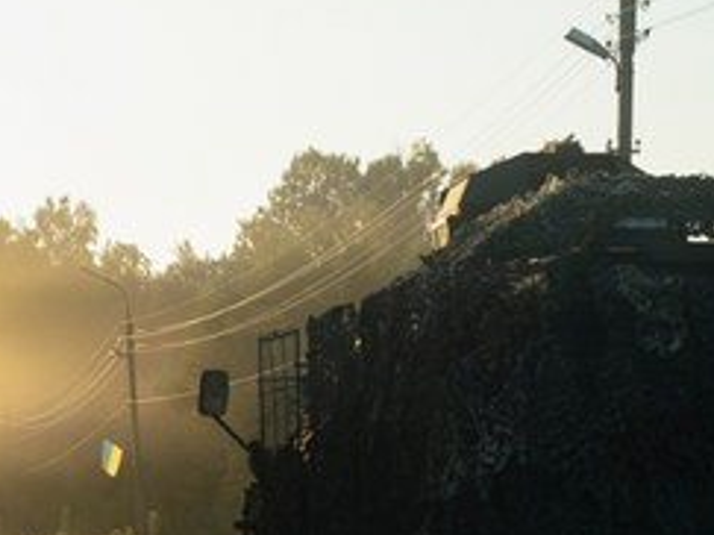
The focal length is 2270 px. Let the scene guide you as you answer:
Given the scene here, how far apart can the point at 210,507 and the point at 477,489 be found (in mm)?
67047

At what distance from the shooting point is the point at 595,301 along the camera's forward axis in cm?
1201

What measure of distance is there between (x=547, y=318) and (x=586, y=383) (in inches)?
15.3

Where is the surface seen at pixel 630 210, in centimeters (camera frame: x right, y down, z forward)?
(147, -31, 1244)

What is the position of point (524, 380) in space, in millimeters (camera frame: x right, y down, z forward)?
(870, 589, 11972)

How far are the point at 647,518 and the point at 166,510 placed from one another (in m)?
68.4

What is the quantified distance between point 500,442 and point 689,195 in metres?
1.80

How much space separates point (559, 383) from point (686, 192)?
4.66 ft

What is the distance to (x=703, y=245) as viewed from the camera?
1239cm

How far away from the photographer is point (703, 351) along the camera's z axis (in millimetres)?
12083

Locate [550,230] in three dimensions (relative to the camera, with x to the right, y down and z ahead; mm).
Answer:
(1059, -202, 12580)

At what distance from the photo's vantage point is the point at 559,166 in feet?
50.5

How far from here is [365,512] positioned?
1367 centimetres

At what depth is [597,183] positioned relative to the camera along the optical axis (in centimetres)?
1283

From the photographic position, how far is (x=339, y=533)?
558 inches

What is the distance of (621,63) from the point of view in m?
31.2

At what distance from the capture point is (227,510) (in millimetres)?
73630

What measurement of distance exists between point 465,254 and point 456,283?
0.39 metres
